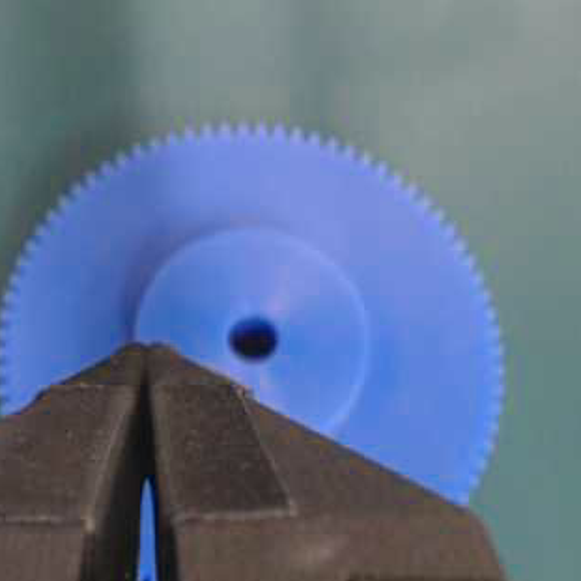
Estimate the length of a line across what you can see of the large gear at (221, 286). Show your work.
True size ≈ 11.7 cm
Edges: (25, 248), (500, 340)
Size in the image = √((500 - 25)² + (340 - 248)²) = 484 px
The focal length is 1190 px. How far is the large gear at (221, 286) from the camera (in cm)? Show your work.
Distance from the camera = focal length × true size / size in the image = 1190 × 11.7 / 484 = 28.8 cm
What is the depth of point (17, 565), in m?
0.090
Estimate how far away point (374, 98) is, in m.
0.323
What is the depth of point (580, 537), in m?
0.282
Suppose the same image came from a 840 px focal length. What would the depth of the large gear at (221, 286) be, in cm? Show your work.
Distance from the camera = focal length × true size / size in the image = 840 × 11.7 / 484 = 20.3 cm
